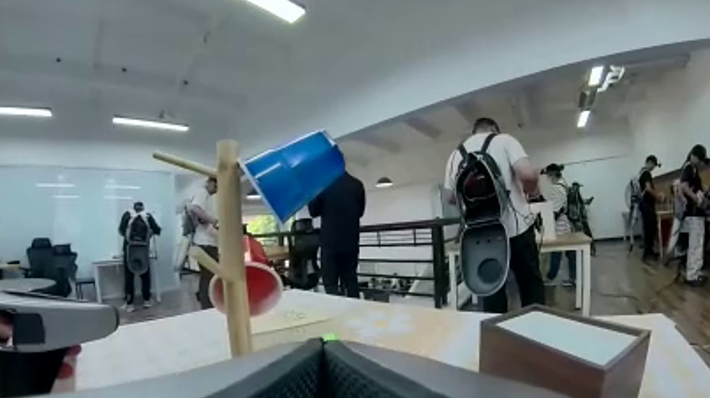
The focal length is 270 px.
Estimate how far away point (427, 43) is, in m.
2.557
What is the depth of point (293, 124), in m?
4.030
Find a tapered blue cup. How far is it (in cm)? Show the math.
Position in the image: (295, 175)
Opposite edges: (257, 195), (332, 139)
Size in the image = √((332 − 257)² + (195 − 139)²) = 94 px
True size ≈ 8.0 cm
Depth = focal length × true size ÷ size in the image = 270 × 8.0 ÷ 94 = 23.0 cm
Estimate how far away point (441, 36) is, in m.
2.442
